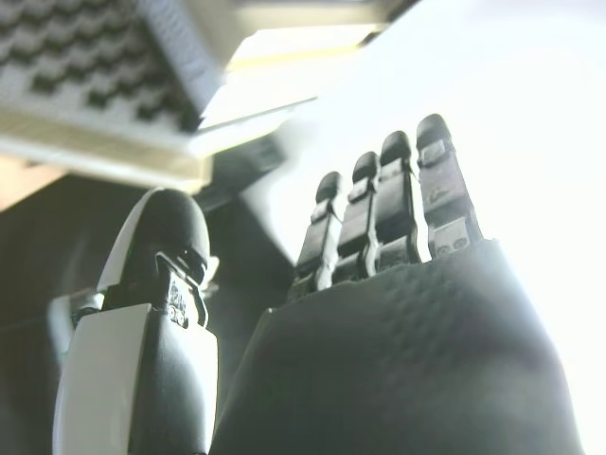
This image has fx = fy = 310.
What is the Euclidean distance between the spot at pixel (x=151, y=46) and the spot at pixel (x=166, y=16)?
A: 3.4 centimetres
B: 0.9 centimetres
C: 1.7 centimetres
A
For the spot at pixel (x=151, y=46) and the spot at pixel (x=578, y=27), which is farther from the camera?
A: the spot at pixel (x=578, y=27)
B: the spot at pixel (x=151, y=46)
A
Looking at this photo, what's the depth of the spot at pixel (x=121, y=21)?
A: 17.0 centimetres
B: 23.8 centimetres
B
